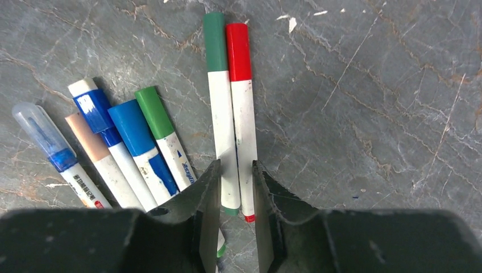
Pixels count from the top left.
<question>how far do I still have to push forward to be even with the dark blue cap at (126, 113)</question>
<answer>0.6 inches</answer>
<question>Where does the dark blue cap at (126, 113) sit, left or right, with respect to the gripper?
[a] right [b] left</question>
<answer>b</answer>
